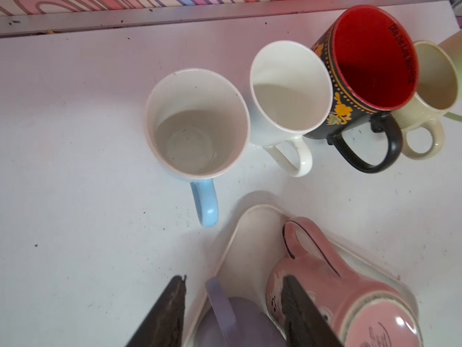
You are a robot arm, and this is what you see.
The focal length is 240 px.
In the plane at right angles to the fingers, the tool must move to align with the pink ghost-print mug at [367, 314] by 0.10 m to the right and 0.09 m down.
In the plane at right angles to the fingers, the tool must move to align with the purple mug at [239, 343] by 0.01 m to the right and 0.12 m down.
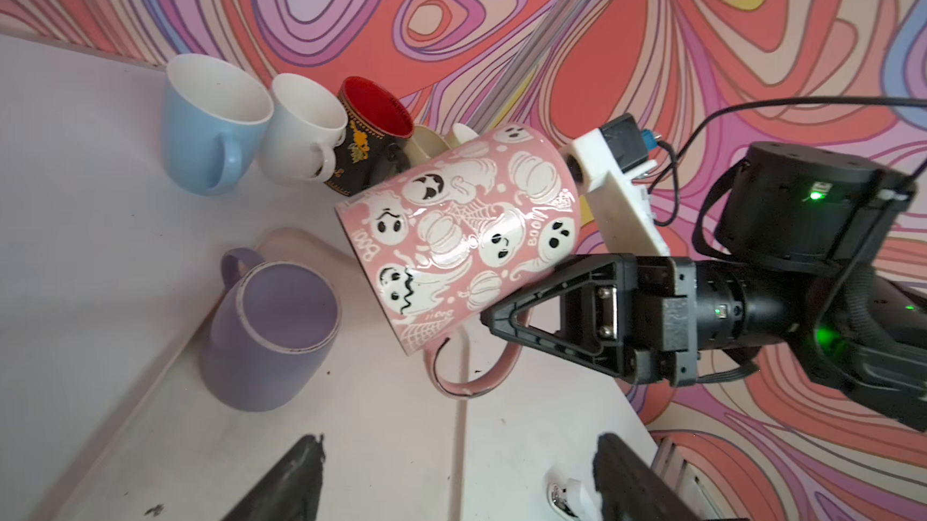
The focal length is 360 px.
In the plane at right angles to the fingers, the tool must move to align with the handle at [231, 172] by 0.19 m to the left and 0.01 m up.
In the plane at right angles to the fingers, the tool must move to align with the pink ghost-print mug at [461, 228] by 0.00 m to the right and 0.02 m up.
